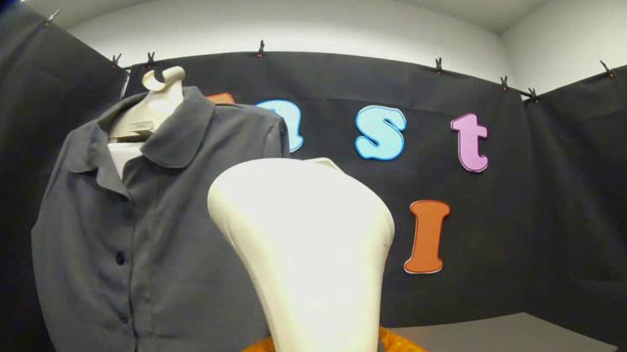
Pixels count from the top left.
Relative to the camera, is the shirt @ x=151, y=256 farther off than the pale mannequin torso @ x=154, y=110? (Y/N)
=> N.
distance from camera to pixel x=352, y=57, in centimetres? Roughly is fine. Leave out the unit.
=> 123
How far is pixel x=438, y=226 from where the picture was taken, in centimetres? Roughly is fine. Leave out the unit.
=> 103
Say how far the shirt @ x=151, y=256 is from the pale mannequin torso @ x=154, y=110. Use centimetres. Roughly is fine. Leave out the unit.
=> 25
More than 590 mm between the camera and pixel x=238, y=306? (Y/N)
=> N.
